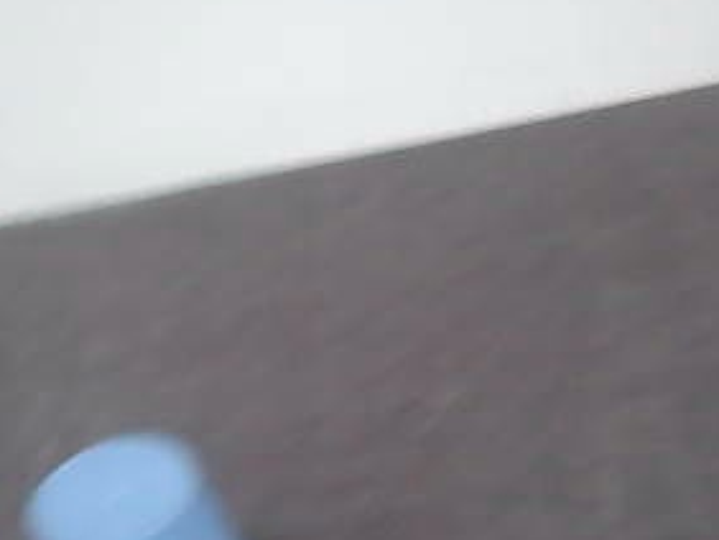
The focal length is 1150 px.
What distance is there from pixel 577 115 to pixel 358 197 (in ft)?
0.530

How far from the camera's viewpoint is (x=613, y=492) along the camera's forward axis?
48.7cm

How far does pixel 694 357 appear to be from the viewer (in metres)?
0.554

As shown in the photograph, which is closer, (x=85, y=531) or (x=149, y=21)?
(x=85, y=531)

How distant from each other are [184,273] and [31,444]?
6.34 inches

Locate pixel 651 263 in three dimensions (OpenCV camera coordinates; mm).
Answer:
(156, -3, 628)

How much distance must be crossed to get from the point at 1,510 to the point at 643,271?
0.352 m

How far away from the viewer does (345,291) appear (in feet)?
2.142

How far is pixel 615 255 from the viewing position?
63.9 cm

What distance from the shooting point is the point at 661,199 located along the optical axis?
68.1cm

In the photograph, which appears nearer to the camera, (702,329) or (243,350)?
(702,329)

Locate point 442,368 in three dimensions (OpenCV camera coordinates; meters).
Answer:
(0.042, 0.049, 0.579)

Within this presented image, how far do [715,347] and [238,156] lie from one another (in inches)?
14.25

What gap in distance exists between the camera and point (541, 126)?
2.586ft

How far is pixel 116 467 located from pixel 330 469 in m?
0.162

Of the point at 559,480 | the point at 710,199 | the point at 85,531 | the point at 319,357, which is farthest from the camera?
the point at 710,199

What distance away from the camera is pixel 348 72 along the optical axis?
76.7 cm

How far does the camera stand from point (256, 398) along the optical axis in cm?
58.1

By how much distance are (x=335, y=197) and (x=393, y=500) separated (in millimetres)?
291

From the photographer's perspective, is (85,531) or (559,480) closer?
(85,531)

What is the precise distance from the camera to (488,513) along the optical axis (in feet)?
1.601

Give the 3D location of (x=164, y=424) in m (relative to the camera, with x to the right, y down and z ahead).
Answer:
(-0.099, 0.078, 0.576)

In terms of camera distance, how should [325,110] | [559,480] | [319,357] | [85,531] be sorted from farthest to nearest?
[325,110]
[319,357]
[559,480]
[85,531]
